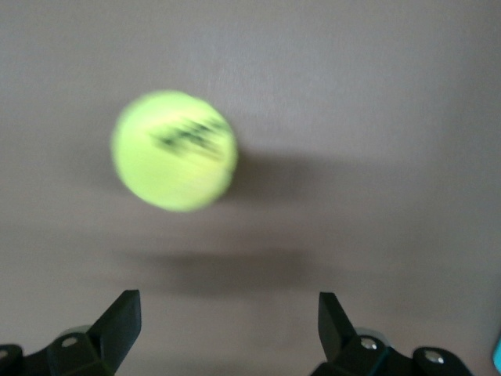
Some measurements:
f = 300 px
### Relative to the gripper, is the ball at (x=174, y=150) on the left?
Yes.

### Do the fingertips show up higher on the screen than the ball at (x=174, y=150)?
No.

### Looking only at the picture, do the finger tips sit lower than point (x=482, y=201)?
Yes.

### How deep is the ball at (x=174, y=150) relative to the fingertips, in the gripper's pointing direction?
Still 1.4 cm.

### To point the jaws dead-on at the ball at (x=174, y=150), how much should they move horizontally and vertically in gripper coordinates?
The gripper should go 3.2 cm left and 8.0 cm up.

